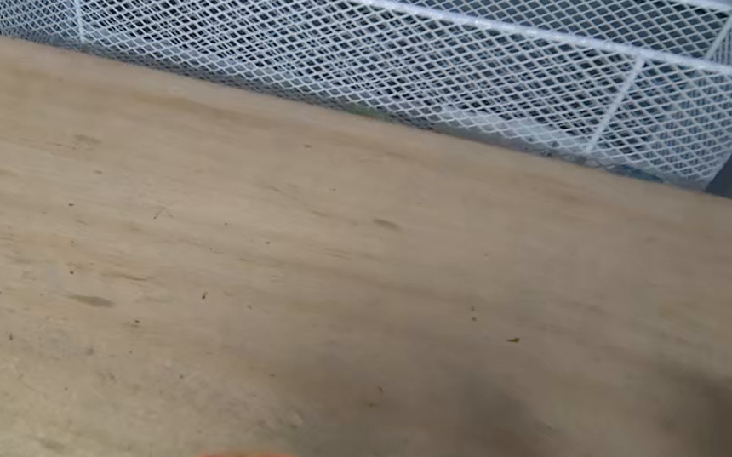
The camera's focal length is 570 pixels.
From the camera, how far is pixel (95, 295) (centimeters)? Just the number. 15.5
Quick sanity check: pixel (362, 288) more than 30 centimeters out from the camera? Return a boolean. false
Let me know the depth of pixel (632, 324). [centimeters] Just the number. 19.3
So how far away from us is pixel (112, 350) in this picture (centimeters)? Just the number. 14.5
